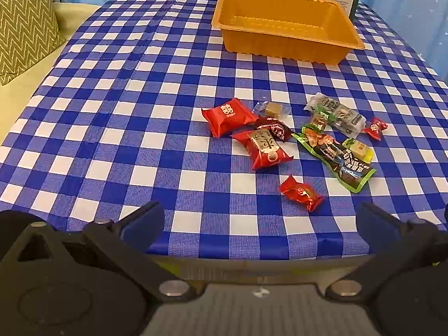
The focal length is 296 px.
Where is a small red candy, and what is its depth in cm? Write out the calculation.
Pixel: (300, 192)
Edges: (282, 182), (319, 204)
Size in pixels = sqrt((319 - 282)**2 + (204 - 182)**2) = 43 px
Physical size ~ 4.6 cm
Depth = focal length * physical size / size in pixels = 296 * 4.6 / 43 = 31.7 cm
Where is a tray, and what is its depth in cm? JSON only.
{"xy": [288, 49], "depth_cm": 50.6}
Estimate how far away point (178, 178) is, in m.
0.31
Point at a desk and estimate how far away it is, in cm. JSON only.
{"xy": [110, 119], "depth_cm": 36.1}
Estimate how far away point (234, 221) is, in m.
0.28
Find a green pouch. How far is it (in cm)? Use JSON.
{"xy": [337, 158], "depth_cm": 34.6}
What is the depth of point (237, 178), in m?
0.33
